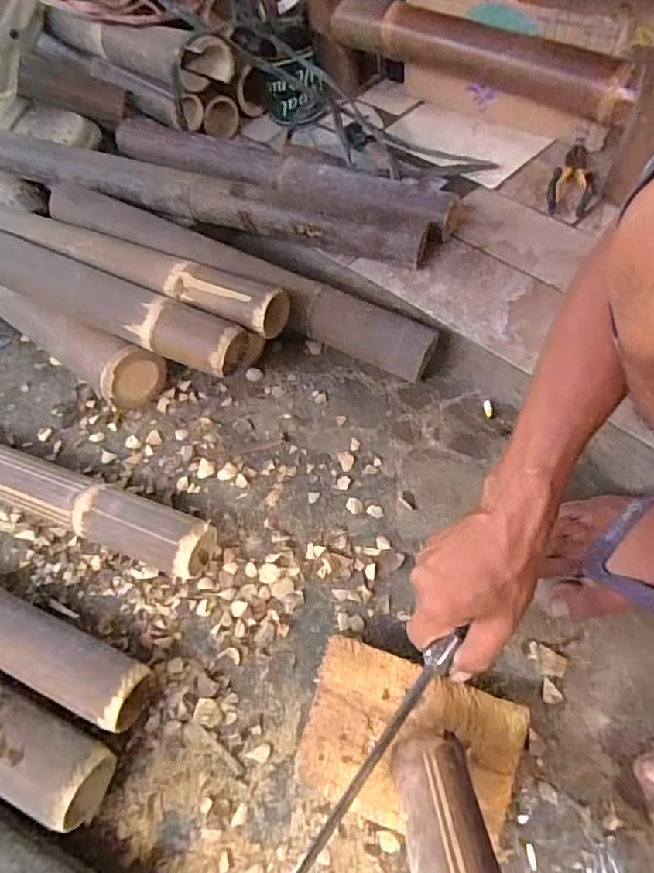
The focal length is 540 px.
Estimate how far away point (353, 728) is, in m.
0.425
